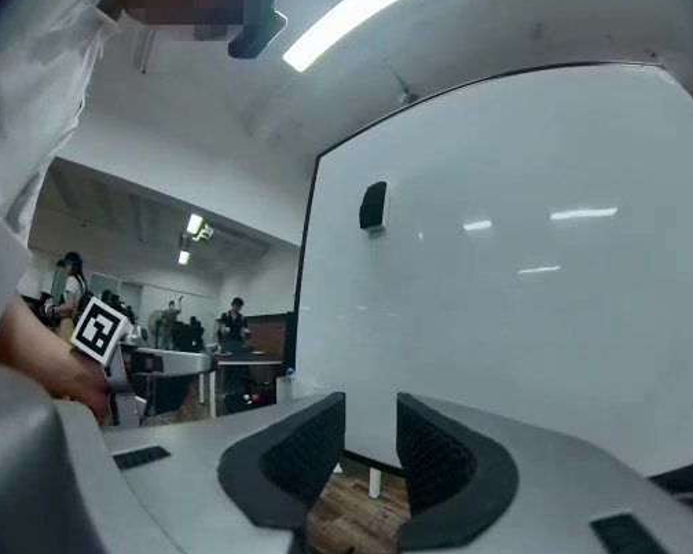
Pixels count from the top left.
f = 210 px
the board at pixel (374, 205) distance from viewpoint = 43.6 centimetres
nearer item, the spot at (356, 484) vs the spot at (503, 290) = the spot at (503, 290)
the spot at (442, 117) depth = 42.5 centimetres
the spot at (334, 105) depth = 190.5 centimetres
